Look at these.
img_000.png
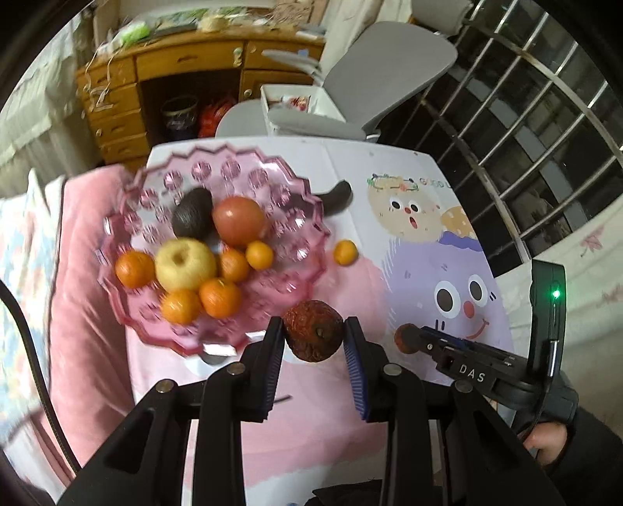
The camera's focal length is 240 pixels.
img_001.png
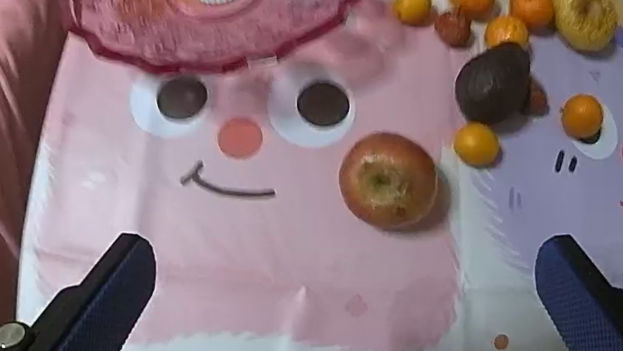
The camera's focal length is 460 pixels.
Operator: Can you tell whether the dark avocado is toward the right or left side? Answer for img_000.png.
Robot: Left
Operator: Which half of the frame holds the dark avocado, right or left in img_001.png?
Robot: Right
